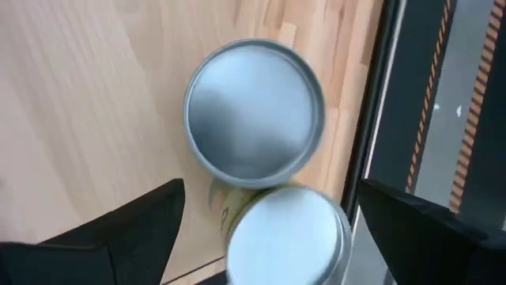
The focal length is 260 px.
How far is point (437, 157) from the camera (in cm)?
159.6
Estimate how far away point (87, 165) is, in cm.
19.4
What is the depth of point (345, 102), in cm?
40.9
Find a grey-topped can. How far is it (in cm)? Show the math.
Pixel: (254, 119)
Edges: (205, 166), (302, 59)
Span in pixels = √((302 - 205)² + (166 - 59)²) = 144 px
Real span ≈ 6.9 cm
Distance from the camera = focal length × real span / span in pixels = 260 × 6.9 / 144 = 12.5 cm
